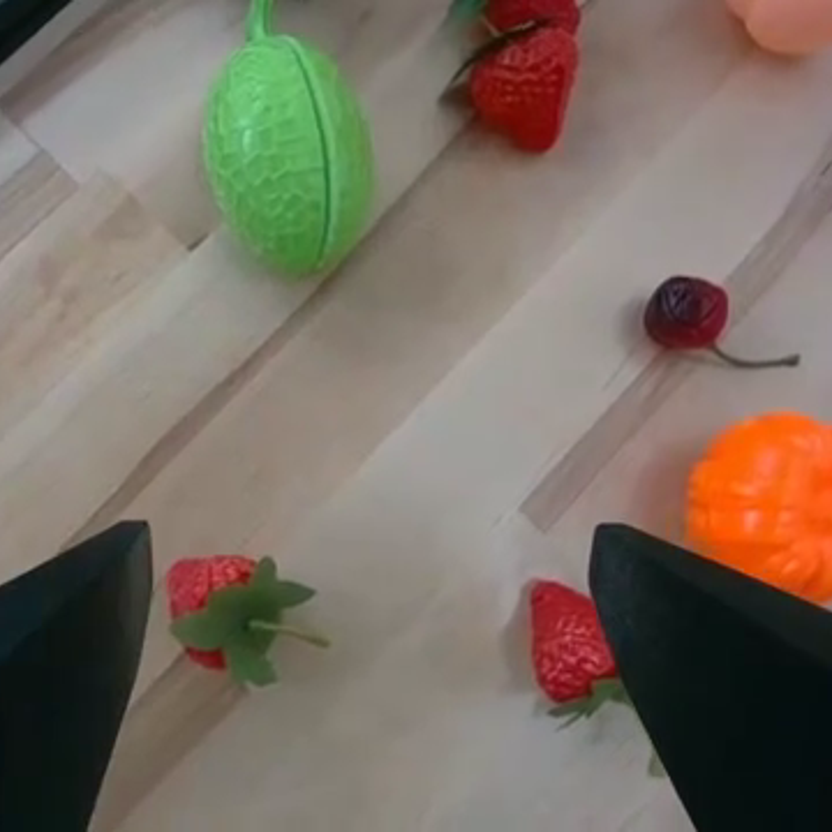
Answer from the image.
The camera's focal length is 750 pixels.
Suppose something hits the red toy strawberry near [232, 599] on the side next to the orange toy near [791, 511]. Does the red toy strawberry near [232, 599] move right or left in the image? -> Left.
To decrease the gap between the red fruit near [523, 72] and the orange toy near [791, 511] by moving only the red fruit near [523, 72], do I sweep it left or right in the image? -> Right.
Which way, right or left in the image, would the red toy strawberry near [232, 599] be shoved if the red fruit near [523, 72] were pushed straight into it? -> Left.
